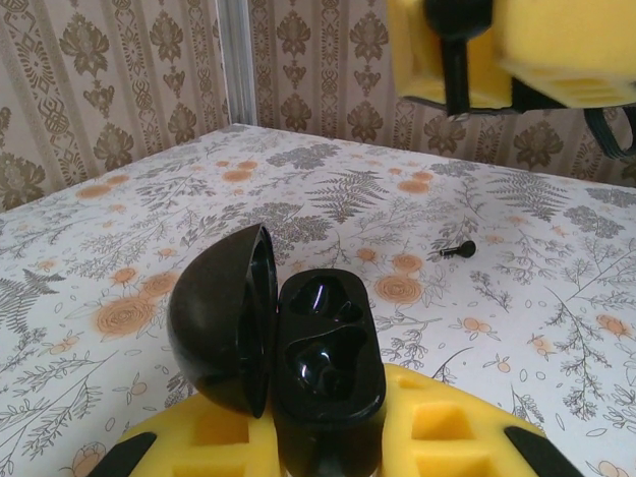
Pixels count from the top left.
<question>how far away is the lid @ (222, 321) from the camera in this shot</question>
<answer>I'd say 6 centimetres.</answer>
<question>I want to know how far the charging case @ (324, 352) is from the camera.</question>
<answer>Roughly 8 centimetres.</answer>
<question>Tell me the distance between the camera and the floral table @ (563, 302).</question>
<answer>32 centimetres or so.</answer>
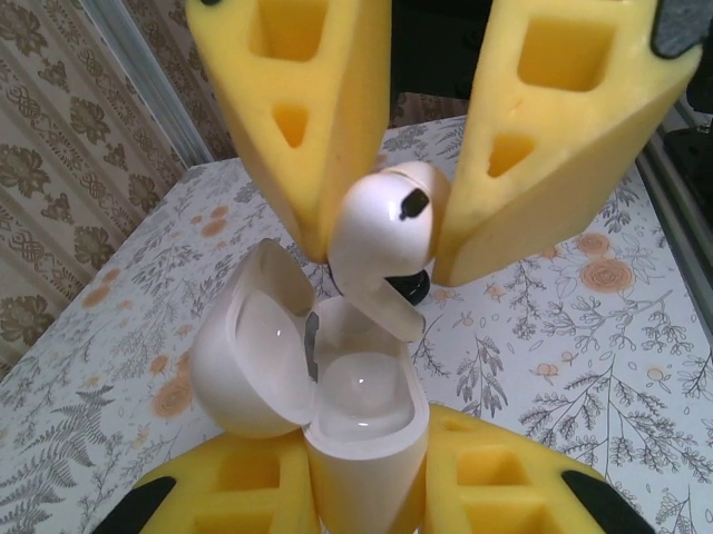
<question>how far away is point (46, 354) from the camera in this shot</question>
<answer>I'd say 52 centimetres.</answer>
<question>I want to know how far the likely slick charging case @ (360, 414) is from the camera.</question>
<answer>Roughly 7 centimetres.</answer>
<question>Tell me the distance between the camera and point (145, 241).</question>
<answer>66 centimetres or so.</answer>
